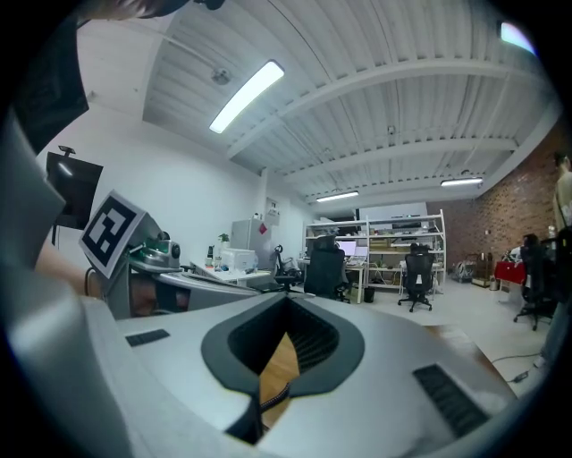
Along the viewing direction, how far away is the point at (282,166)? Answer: Close to 3.07 metres.
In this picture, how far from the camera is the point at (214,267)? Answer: 1.52 metres from the camera.
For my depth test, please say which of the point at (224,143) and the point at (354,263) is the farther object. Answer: I'd go with the point at (354,263).
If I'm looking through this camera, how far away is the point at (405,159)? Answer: About 2.13 metres.
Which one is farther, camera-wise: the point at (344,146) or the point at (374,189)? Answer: The more distant is the point at (374,189).
